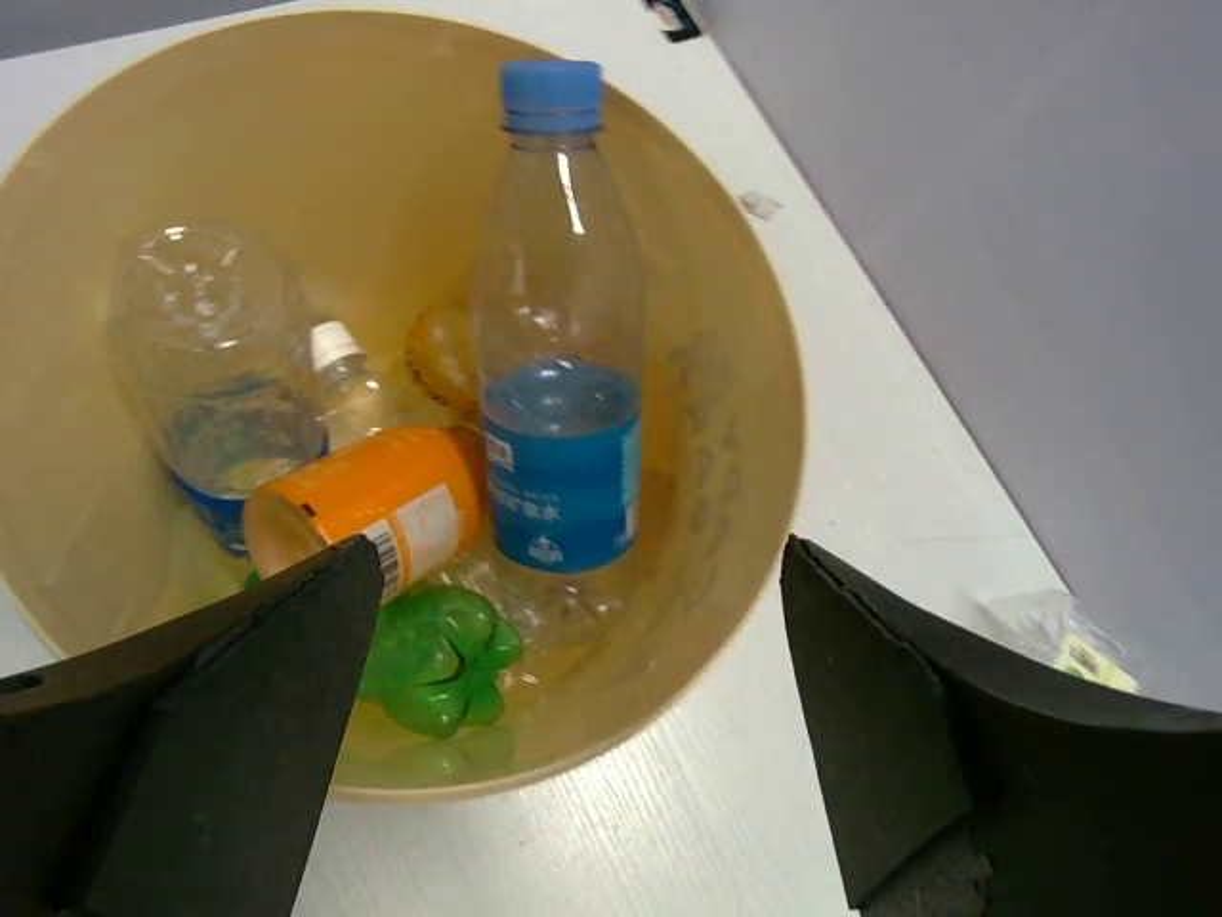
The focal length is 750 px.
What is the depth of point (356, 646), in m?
0.135
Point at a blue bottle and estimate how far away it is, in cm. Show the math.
Position in the image: (558, 304)
Endpoints: (558, 62), (558, 595)
Size in the image = 595 − 62 = 533 px
True size ≈ 19.7 cm
Depth = focal length × true size / size in the image = 750 × 19.7 / 533 = 27.7 cm
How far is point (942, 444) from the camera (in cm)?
53.6
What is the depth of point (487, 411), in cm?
28.1
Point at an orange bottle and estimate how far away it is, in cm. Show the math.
Position in the image: (405, 488)
Endpoints: (344, 449), (405, 589)
Size in the image = √((405 − 344)² + (589 − 449)²) = 153 px
True size ≈ 6.0 cm
Depth = focal length × true size / size in the image = 750 × 6.0 / 153 = 29.4 cm
